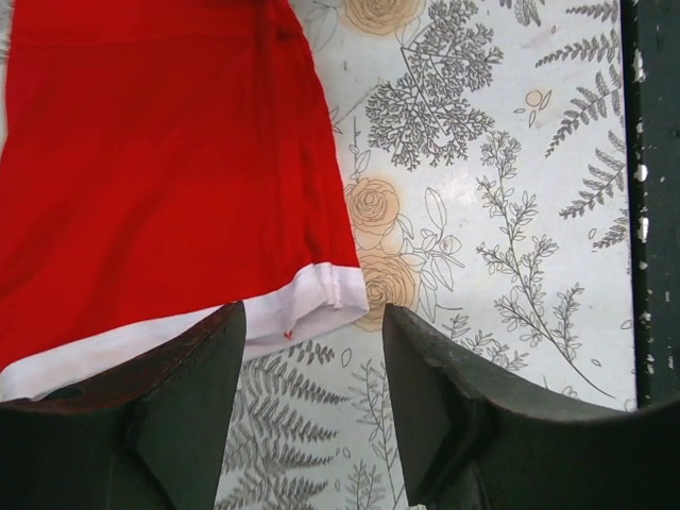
How much is the distance from the spot at pixel [220, 483] to the spot at pixel [268, 417] (centimetres)?
4.4 centimeters

Can you tell how far the spot at pixel [220, 483] is from the camera (centimetres)?
22.9 centimeters

The spot at pixel [194, 317] is how far from the camera (centimetres)?
23.2 centimeters

distance camera the spot at pixel [268, 417]
Measure in centimetres.
22.8 centimeters

What's the camera depth reading for the spot at pixel [498, 232] (centimetres)?
21.8 centimeters

Distance from camera to the spot at pixel [282, 459]: does it exceed 10 centimeters?
Yes

